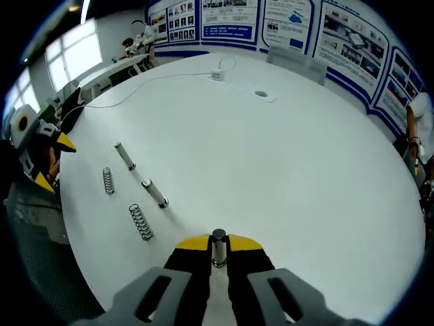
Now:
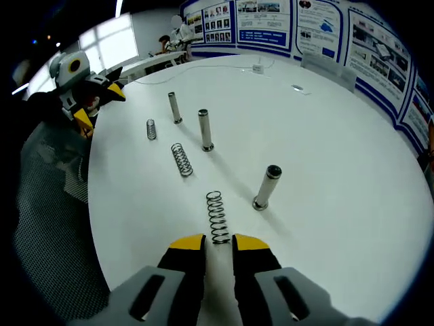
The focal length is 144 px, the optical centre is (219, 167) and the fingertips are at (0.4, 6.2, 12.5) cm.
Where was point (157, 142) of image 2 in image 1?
[116, 196]
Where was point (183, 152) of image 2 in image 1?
[140, 212]
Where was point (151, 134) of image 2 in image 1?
[109, 187]
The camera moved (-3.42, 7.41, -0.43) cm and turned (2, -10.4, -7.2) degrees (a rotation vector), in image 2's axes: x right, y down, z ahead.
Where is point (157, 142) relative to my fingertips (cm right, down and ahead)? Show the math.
In image 1: (116, 196)
Lens distortion: too large to triangulate
Estimated depth ~ 21.4 cm
Right of the camera ~ -9.9 cm
Down from the camera ~ -4.0 cm
Offset = (right, down, depth) - fingertips = (-9.9, -4.0, 21.4) - (0.4, 6.2, 12.5) = (-10.3, -10.2, 8.9) cm
Would the fingertips close on that exact spot? no
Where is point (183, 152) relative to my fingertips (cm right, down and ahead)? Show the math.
In image 1: (140, 212)
Lens distortion: too large to triangulate
Estimated depth ~ 18.8 cm
Right of the camera ~ -4.8 cm
Down from the camera ~ -2.1 cm
Offset = (right, down, depth) - fingertips = (-4.8, -2.1, 18.8) - (0.4, 6.2, 12.5) = (-5.2, -8.3, 6.3) cm
Would the fingertips close on that exact spot? no
